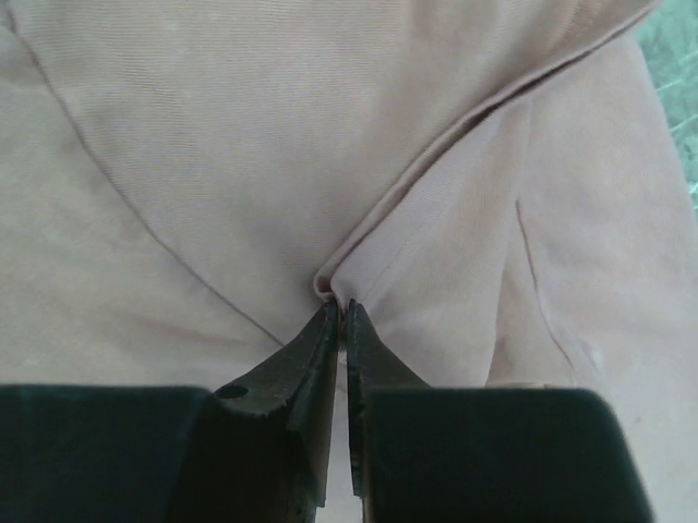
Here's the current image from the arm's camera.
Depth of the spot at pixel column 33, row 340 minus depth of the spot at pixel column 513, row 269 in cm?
-3.4
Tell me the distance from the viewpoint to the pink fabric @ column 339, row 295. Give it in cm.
14.8
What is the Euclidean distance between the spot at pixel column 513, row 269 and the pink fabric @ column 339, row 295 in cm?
6.9
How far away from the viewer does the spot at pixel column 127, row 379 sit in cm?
14.5
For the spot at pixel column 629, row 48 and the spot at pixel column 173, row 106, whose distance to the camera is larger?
spot at pixel column 629, row 48
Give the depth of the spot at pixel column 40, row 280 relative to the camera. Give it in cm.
12.7
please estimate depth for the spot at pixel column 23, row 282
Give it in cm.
12.6
